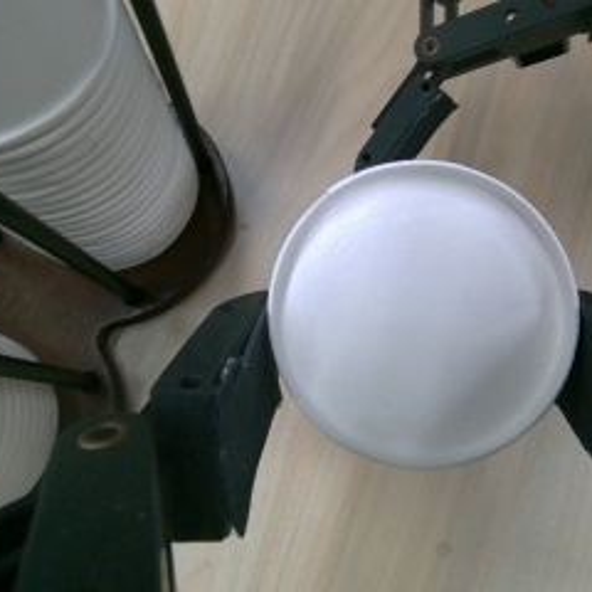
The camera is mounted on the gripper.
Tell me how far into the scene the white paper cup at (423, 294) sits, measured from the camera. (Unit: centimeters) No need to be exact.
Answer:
9 cm
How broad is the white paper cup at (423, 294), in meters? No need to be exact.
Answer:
0.05 m
